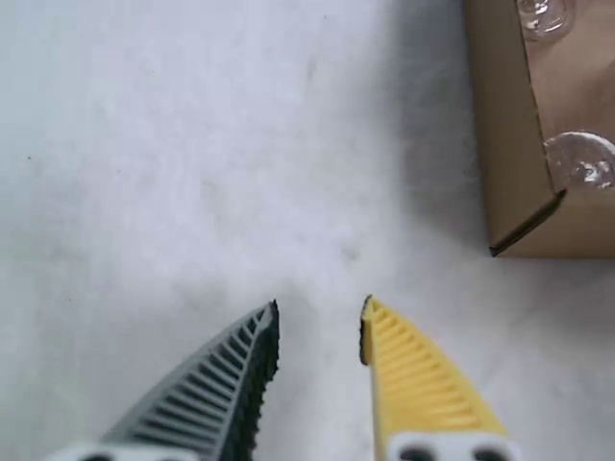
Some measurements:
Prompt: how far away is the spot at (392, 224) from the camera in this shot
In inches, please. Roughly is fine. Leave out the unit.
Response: 7

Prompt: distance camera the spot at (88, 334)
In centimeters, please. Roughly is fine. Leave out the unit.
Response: 16

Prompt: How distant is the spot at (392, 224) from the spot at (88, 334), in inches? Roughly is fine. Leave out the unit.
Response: 5

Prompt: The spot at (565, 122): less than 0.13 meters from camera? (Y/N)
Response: N.

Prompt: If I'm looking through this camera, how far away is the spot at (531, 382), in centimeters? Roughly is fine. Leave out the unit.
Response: 15

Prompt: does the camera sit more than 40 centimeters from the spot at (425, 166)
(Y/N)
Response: N.

